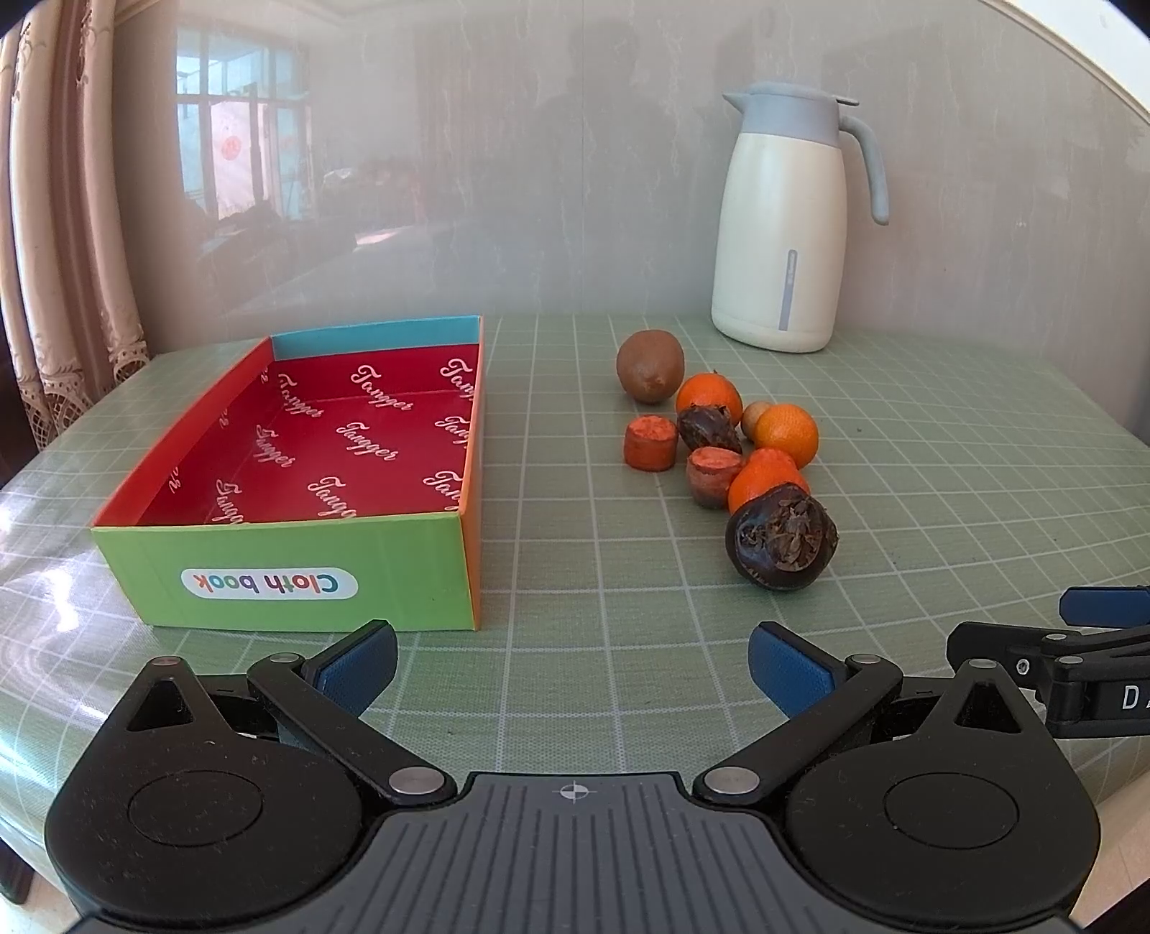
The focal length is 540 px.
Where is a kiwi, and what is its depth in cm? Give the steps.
Location: (648, 364)
Opposite edges: (617, 366), (684, 366)
Size in pixels = 684 − 617 = 67 px
Physical size ≈ 4.5 cm
Distance = focal length × physical size ÷ size in pixels = 540 × 4.5 ÷ 67 = 36.3 cm
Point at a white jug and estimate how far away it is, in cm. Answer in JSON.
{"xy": [780, 254], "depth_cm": 41.1}
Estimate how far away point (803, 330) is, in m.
0.446
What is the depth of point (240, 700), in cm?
7.8
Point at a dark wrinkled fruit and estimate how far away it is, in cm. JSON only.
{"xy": [780, 539], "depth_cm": 20.1}
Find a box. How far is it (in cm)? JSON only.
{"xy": [313, 494], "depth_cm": 26.5}
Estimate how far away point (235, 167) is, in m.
0.442
